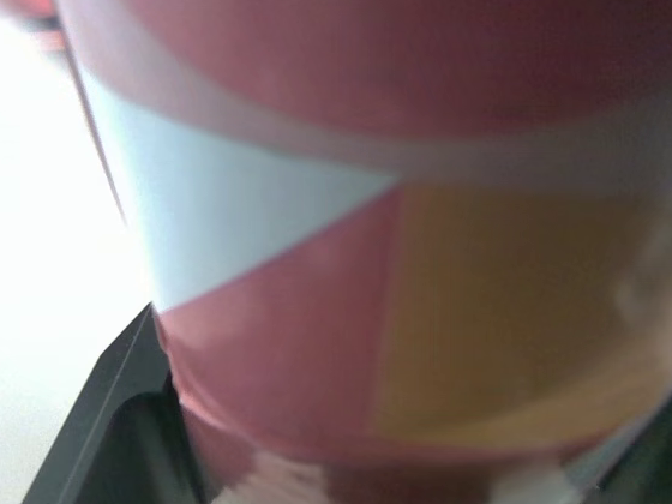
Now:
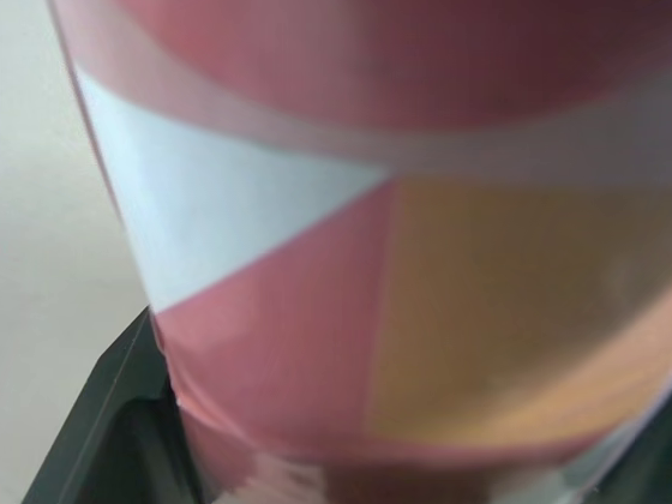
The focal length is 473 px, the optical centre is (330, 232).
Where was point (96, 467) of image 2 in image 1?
on the gripper
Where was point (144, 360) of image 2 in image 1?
on the gripper
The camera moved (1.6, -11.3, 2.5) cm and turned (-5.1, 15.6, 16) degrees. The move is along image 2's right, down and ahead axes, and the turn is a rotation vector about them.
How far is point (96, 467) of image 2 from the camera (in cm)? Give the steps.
Match in image 1: it moves with the camera, so can't triangulate
Estimated depth ≈ 5.6 cm
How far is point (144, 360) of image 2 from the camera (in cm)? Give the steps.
Match in image 1: it moves with the camera, so can't triangulate
Estimated depth ≈ 6.7 cm
